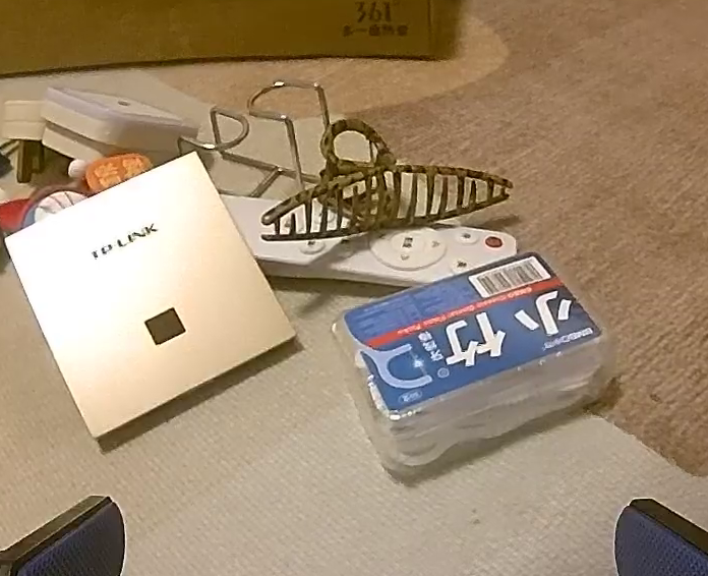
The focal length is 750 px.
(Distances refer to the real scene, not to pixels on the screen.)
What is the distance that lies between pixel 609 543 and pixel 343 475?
8.9cm

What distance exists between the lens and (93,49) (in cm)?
43.9

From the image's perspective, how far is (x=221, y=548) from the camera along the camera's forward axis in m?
0.231

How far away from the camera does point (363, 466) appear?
246 millimetres

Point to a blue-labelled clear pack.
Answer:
(472, 354)

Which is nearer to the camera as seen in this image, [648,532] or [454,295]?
[648,532]

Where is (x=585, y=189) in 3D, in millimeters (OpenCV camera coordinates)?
(104, -45, 332)

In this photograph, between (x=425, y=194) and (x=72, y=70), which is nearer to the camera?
(x=425, y=194)

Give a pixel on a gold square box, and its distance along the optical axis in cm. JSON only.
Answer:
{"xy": [149, 289], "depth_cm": 27.5}

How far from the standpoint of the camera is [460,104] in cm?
38.4

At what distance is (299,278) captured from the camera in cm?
30.9

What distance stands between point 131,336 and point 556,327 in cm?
14.9

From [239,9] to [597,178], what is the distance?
21.8 centimetres

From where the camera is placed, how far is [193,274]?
28.0 cm

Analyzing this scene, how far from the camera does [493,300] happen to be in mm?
250

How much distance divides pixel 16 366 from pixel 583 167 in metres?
0.267

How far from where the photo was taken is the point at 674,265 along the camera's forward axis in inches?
11.64

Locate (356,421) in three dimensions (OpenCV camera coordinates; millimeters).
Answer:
(1, 46, 259)

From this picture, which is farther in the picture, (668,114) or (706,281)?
(668,114)
